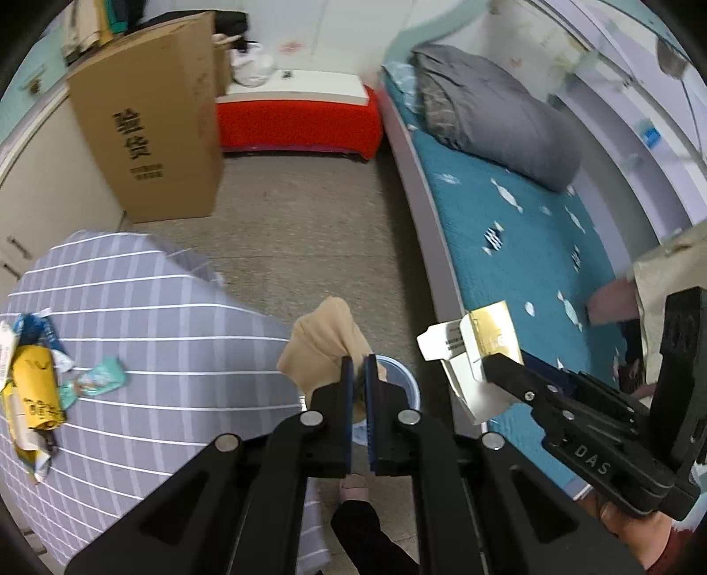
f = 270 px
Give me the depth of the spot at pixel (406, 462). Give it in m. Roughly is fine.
About 0.07 metres
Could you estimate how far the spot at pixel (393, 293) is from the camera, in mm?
About 1103 millimetres
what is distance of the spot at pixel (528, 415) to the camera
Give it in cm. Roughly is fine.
About 56 centimetres
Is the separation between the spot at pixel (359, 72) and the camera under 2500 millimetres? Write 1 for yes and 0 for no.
1
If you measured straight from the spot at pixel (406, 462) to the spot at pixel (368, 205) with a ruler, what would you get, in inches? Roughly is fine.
About 50 inches
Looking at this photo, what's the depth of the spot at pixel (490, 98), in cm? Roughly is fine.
About 77 centimetres
